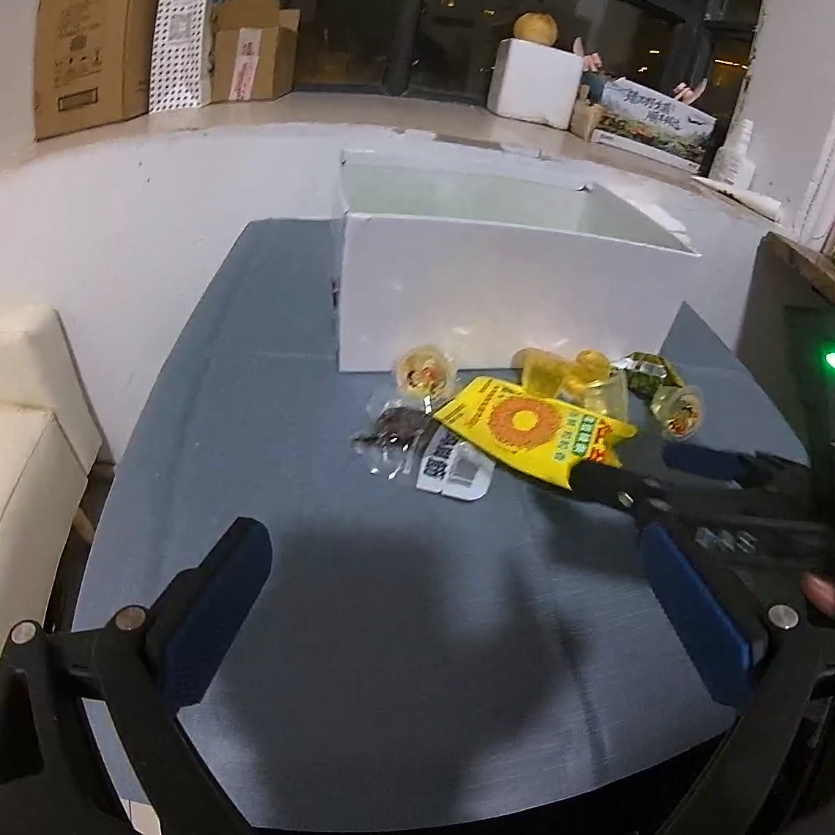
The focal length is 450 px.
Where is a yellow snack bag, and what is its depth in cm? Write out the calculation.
Pixel: (538, 436)
Edge pixels: (447, 403), (619, 463)
Size in the image = sqrt((619 - 447)**2 + (463 - 403)**2) = 182 px
Actual size ~ 11.8 cm
Depth = focal length * actual size / size in the image = 450 * 11.8 / 182 = 29.2 cm
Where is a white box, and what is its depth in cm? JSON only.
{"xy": [534, 79], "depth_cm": 75.4}
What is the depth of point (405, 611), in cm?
19.7
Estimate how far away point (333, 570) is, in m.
0.205
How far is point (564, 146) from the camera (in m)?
0.626
